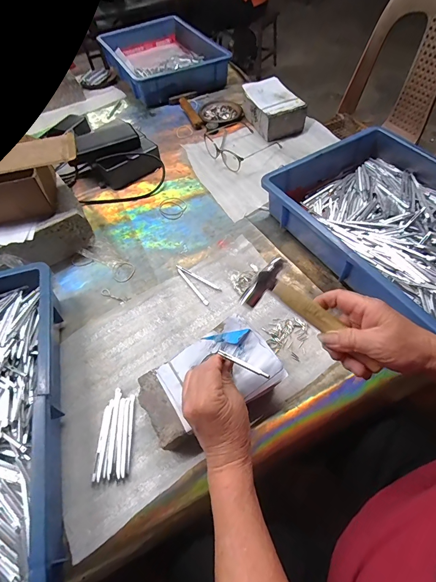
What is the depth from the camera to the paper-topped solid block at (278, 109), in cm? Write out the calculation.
Opposite edges: (274, 76), (274, 141)
Physical size across the view ~ 15.9 cm
Apparent size = 141 - 76 = 65 px
Focal length ~ 320 px
Depth = focal length * physical size / apparent size = 320 * 15.9 / 65 = 78.3 cm
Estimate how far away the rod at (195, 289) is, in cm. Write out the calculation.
Opposite edges: (177, 269), (208, 305)
Physical size across the view ~ 7.9 cm
Apparent size = sqrt((208 - 177)**2 + (305 - 269)**2) = 48 px
Depth = focal length * physical size / apparent size = 320 * 7.9 / 48 = 52.7 cm
